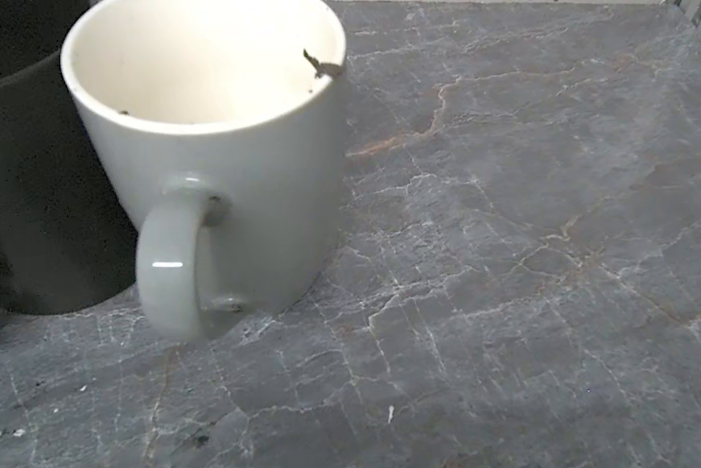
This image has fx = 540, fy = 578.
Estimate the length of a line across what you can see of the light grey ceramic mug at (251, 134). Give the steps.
Actual span ≈ 6.9 cm
Edges: (112, 182), (340, 104)
Span in pixels = √((340 - 112)² + (182 - 104)²) = 241 px
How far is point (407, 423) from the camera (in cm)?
20.1
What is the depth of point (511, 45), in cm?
37.1
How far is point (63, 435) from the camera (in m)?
0.190
